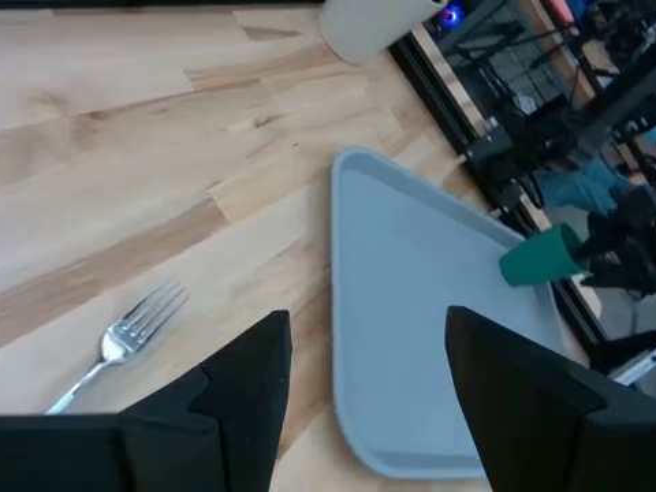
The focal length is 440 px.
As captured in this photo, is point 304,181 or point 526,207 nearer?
point 304,181

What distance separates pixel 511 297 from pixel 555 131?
10.01 inches

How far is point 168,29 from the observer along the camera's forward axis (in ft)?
1.45

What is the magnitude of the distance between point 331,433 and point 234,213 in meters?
0.21

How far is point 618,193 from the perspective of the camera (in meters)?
0.57

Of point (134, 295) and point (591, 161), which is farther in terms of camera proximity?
point (591, 161)

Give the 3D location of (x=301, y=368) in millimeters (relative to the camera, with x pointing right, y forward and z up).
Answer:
(-23, 384, -107)

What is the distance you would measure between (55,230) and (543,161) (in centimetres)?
65.0

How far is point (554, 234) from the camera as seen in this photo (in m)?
0.62

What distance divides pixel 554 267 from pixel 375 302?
1.001 feet

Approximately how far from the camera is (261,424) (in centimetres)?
7.8

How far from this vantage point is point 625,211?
55.6 cm

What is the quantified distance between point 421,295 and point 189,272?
287 mm

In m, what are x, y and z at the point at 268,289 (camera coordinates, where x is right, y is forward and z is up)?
(-0.053, 0.396, -0.039)

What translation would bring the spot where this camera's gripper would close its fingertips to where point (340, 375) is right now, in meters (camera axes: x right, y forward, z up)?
(0.001, 0.270, -0.091)

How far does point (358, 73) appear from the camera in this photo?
2.142ft

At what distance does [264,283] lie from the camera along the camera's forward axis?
395 millimetres

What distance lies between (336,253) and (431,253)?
194 millimetres

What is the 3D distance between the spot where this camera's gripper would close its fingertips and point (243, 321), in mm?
272

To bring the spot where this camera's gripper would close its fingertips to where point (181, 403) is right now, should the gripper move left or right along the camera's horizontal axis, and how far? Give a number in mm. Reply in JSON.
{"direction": "left", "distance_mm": 30}

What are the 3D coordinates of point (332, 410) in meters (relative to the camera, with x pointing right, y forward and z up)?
(0.004, 0.386, -0.145)

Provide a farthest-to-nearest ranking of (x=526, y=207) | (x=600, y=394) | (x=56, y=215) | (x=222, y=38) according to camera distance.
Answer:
(x=526, y=207)
(x=222, y=38)
(x=56, y=215)
(x=600, y=394)

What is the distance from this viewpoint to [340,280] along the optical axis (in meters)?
0.42

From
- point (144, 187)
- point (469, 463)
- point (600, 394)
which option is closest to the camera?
point (600, 394)

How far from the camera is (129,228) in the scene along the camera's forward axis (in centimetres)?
33.6

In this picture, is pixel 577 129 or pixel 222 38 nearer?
pixel 222 38

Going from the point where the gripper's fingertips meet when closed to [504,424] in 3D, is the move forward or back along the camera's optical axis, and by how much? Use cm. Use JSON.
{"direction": "back", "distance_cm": 3.2}
